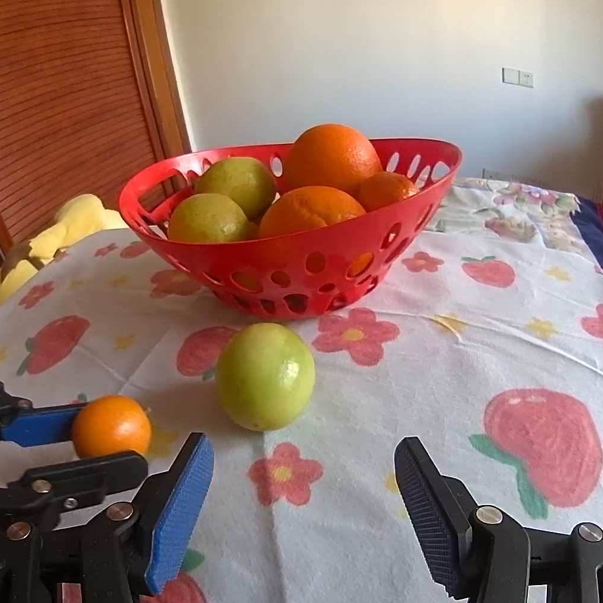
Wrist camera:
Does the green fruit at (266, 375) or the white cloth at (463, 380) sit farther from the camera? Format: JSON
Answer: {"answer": "white cloth"}
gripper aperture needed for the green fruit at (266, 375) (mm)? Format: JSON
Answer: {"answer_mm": 49}
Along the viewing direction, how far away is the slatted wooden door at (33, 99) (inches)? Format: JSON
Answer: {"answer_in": 23.6}
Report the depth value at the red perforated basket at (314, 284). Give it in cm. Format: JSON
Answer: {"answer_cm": 20.4}
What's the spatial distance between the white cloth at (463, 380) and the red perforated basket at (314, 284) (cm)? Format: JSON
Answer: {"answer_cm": 10.3}
